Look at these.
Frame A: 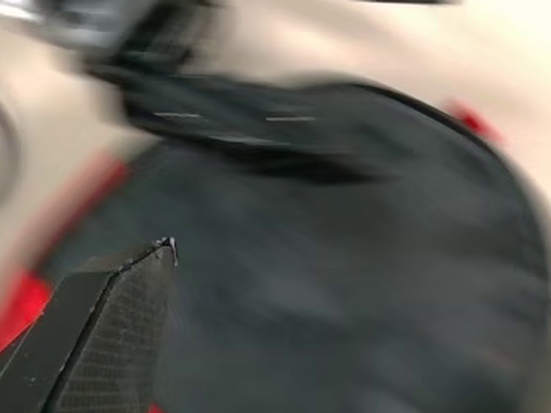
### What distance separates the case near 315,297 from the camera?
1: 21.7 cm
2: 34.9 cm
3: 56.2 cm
1: 21.7 cm

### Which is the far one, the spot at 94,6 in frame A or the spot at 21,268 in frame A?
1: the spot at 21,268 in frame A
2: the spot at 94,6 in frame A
1: the spot at 21,268 in frame A

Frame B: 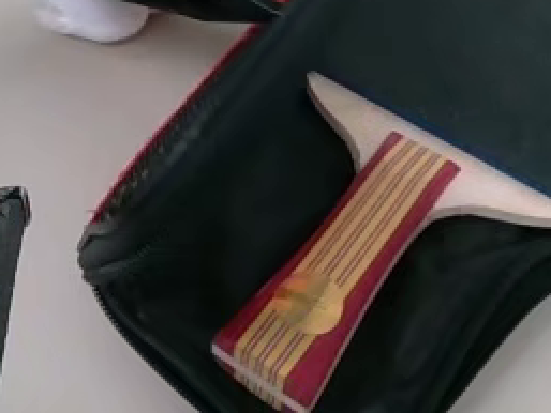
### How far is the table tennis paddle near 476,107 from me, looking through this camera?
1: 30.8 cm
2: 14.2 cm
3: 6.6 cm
1: 30.8 cm

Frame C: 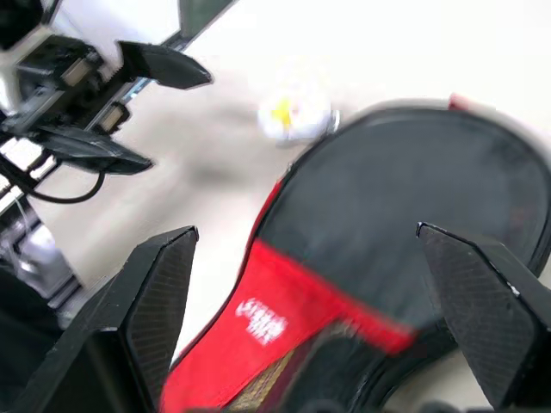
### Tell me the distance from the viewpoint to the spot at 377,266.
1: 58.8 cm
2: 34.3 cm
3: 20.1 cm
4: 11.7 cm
3: 20.1 cm

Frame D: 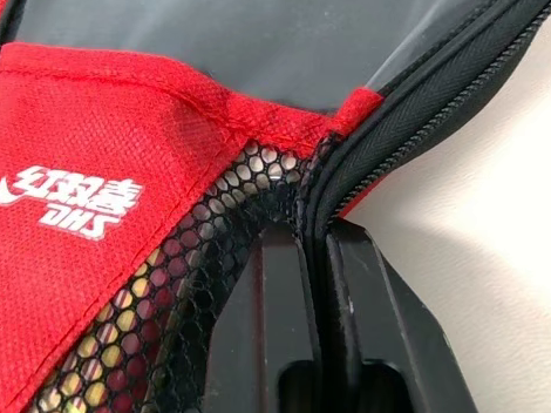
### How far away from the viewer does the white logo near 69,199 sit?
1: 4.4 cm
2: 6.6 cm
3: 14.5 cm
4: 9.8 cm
4: 9.8 cm

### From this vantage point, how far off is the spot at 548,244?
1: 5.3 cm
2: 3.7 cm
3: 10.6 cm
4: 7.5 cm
3: 10.6 cm

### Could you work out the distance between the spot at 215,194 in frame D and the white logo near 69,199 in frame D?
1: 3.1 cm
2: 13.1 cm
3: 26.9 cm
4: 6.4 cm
1: 3.1 cm

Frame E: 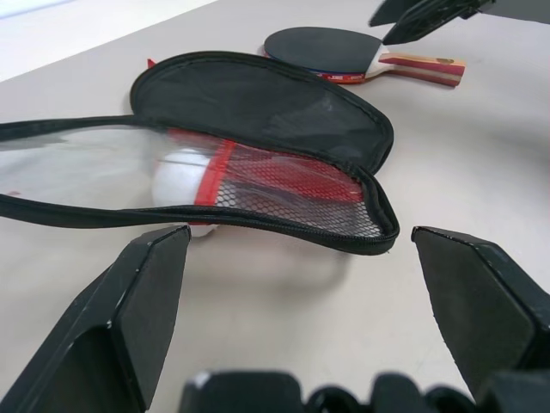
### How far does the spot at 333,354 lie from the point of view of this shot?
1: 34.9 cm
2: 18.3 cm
2: 18.3 cm

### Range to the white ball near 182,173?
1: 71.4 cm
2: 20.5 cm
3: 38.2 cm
2: 20.5 cm

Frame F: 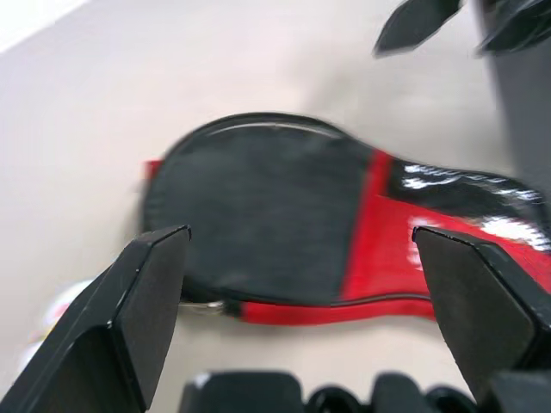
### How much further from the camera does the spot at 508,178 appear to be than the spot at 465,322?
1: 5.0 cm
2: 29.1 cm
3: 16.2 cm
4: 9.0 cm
3: 16.2 cm

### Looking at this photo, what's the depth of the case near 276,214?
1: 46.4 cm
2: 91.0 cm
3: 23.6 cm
3: 23.6 cm

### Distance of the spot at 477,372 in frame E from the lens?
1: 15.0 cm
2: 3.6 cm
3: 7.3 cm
3: 7.3 cm

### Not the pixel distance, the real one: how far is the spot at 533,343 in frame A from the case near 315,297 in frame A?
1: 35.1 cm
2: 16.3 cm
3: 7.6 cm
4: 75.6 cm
3: 7.6 cm

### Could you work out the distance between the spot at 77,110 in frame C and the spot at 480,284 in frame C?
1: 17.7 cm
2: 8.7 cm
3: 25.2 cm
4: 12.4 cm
3: 25.2 cm

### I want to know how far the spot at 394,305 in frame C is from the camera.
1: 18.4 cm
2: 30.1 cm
1: 18.4 cm

